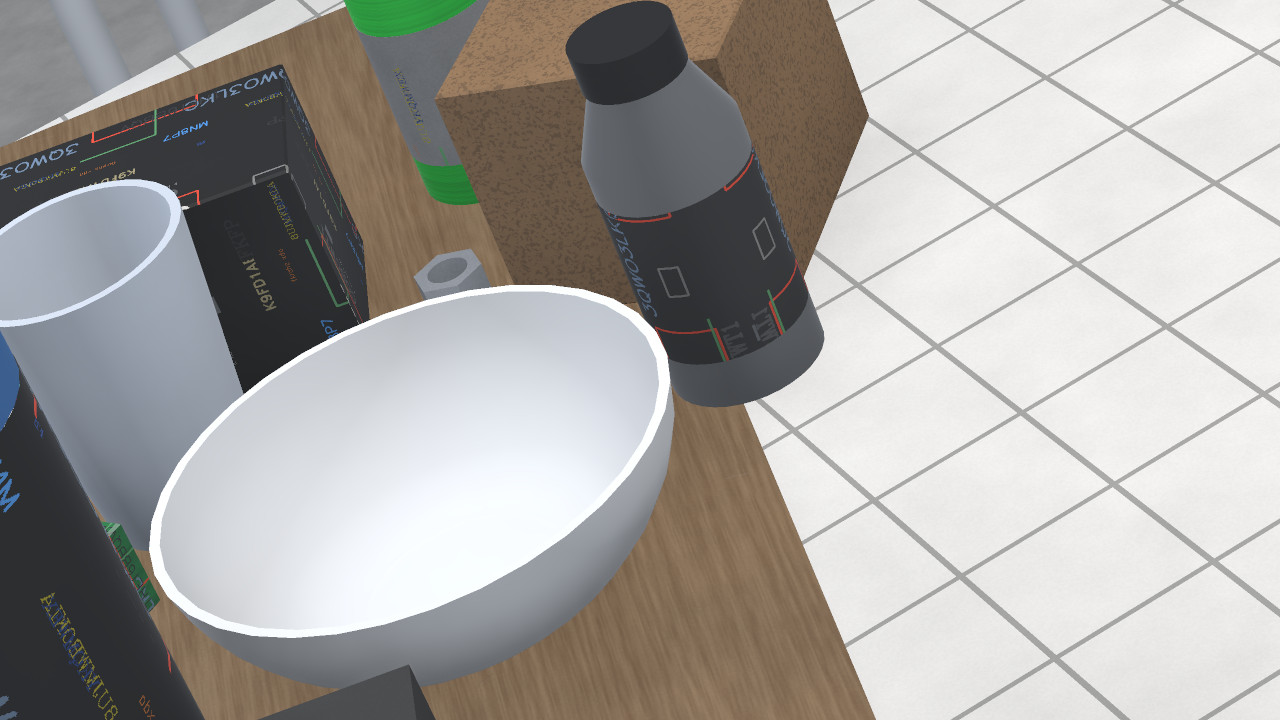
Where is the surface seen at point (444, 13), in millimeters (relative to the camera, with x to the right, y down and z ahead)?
(-59, -105, 1147)

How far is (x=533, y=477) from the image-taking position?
1036mm

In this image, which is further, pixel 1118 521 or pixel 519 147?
pixel 519 147

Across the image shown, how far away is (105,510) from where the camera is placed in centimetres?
107.9

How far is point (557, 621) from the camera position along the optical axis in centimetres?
95.6

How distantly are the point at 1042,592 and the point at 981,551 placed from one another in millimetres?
27

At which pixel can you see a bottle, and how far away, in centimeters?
(690,211), 100.8 centimeters

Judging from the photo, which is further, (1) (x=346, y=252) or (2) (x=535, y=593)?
(1) (x=346, y=252)

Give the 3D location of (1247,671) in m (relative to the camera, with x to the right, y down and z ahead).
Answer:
(0.141, 0.072, 0.882)

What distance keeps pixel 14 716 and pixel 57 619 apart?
0.024 metres

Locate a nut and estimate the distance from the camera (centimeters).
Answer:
[451,275], 114.3 centimeters

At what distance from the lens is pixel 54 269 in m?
1.086

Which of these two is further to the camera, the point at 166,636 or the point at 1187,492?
the point at 166,636

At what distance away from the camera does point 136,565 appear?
1051 millimetres

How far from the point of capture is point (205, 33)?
9.679ft

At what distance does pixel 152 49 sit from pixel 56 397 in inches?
87.25

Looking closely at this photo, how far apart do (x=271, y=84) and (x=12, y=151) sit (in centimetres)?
21.3

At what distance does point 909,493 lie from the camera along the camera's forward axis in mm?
984

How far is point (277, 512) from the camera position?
103.5cm
